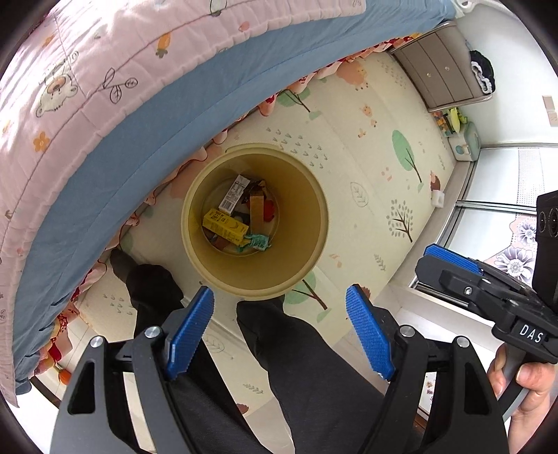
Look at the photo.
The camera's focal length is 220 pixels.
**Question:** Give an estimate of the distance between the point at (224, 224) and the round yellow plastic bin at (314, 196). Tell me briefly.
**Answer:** ~10.3 in

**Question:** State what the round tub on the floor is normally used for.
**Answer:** It is normally used for holding rubbish or other small items.

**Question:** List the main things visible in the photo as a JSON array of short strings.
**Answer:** ["round bin", "small items in the bin", "patterned floor mat", "bed with pink and blue bedding", "black gripper with blue pads", "person's legs in dark trousers", "hand", "drawer unit"]

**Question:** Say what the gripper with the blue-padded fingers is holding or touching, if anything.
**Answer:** The gripper's fingers are open and it does not appear to be holding anything.

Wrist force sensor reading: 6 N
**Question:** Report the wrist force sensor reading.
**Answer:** The wrist force sensor reads 6 N.

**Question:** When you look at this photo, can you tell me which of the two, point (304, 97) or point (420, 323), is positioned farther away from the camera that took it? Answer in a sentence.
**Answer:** My answer is point (420, 323).

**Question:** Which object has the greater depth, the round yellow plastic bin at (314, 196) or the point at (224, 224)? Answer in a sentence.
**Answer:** My answer is the point at (224, 224).

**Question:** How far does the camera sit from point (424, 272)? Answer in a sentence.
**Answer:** It's about 4.4 in away.

